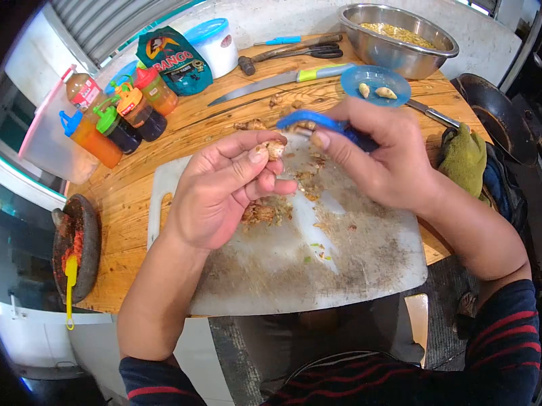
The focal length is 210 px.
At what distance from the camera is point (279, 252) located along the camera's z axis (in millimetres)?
246

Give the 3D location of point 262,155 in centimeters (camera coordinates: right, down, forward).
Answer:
(-0.7, -3.8, 16.3)

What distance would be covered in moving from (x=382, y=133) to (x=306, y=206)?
14.7 cm

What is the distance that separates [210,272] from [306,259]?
0.12 meters

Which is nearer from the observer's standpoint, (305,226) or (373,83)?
(305,226)

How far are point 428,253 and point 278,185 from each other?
0.22 m

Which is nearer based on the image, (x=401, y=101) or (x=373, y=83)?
(x=401, y=101)

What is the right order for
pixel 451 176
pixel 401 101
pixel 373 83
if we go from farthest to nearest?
pixel 373 83 → pixel 401 101 → pixel 451 176

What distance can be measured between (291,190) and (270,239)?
9.2 centimetres

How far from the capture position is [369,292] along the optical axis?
8.09 inches

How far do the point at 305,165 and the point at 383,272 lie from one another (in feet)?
0.56

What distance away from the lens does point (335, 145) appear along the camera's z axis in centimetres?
15.3

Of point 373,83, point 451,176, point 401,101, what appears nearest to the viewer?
point 451,176

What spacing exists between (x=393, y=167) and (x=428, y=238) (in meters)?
0.16

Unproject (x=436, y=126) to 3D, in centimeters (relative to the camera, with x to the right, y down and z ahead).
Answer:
(28.7, -14.0, 26.3)

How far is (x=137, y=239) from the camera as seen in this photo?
0.31 m

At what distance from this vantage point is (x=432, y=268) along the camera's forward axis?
86.2cm

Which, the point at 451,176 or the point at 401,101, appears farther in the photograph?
the point at 401,101

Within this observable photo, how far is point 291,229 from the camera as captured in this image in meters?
0.25

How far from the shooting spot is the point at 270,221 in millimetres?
258

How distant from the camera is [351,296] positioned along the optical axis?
209mm

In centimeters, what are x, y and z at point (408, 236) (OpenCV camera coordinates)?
(16.9, 4.2, 21.5)

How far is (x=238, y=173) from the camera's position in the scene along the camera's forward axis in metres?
0.16
